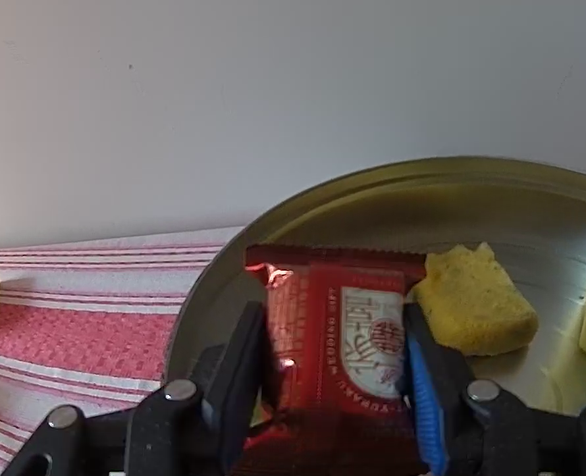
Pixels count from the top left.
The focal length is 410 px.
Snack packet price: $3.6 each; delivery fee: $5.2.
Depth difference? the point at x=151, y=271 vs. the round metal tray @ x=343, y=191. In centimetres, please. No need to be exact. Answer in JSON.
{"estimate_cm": 6}
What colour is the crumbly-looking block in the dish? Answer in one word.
Yellow
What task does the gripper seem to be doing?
It seems to be picking up or placing a wrapped packet at a round metal dish.
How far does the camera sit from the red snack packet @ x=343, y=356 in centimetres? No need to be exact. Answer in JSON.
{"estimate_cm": 10}
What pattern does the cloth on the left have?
Red and white stripes
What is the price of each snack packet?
$3.6 each
